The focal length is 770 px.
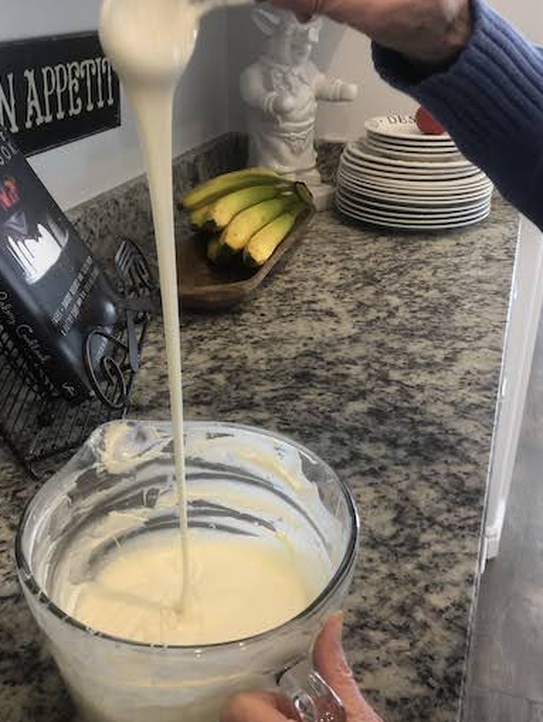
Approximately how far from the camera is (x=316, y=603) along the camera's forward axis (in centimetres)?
43

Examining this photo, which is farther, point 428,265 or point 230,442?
point 428,265

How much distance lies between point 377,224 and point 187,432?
0.87 m

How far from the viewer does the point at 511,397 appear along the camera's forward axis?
1510 mm

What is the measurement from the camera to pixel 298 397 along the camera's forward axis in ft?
2.75

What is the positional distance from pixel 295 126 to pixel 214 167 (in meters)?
0.21

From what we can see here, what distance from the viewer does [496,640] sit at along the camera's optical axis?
1.63 meters

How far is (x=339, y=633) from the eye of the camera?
437 millimetres

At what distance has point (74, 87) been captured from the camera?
107 centimetres

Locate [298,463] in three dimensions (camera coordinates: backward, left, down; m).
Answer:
(-0.57, -0.02, 0.08)

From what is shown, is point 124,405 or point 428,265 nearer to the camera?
point 124,405

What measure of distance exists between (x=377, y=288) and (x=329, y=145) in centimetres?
59

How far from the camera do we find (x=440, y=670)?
53 centimetres

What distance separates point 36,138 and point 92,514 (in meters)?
0.61

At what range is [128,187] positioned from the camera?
1.20 metres

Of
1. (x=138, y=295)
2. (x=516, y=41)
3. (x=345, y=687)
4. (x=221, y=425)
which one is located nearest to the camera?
(x=345, y=687)

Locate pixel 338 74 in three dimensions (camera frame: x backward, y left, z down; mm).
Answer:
(-1558, -137, -590)

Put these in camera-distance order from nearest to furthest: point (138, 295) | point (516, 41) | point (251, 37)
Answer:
point (516, 41) < point (138, 295) < point (251, 37)

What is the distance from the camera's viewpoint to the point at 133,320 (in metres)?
0.88

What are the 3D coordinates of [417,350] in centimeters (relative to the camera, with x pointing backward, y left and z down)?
(-95, -18, -1)

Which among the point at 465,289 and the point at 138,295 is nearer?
the point at 138,295

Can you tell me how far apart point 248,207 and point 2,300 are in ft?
1.98

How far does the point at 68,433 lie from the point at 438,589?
37 cm
